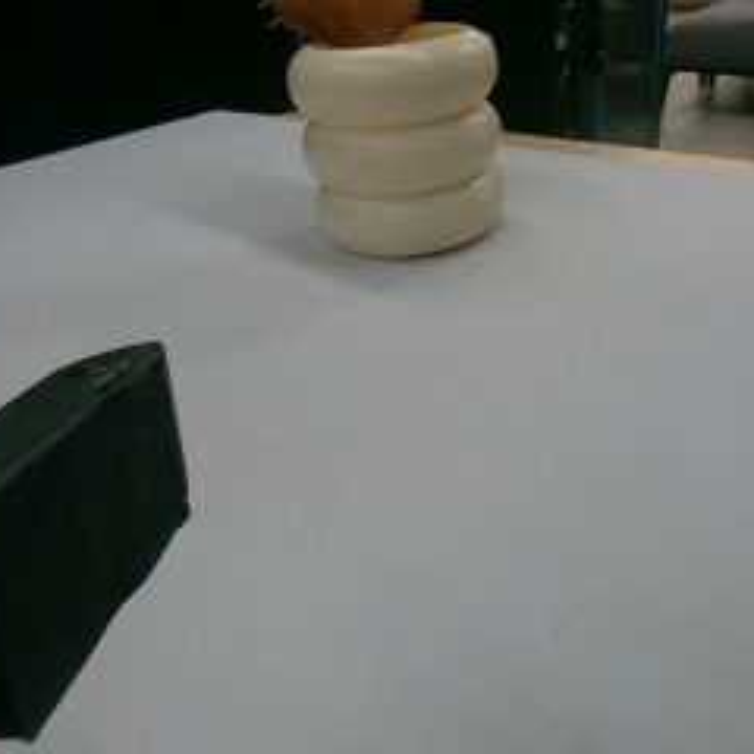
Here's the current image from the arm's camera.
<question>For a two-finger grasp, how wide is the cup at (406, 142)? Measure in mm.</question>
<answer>97 mm</answer>
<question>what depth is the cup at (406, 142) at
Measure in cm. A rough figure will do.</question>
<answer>32 cm</answer>
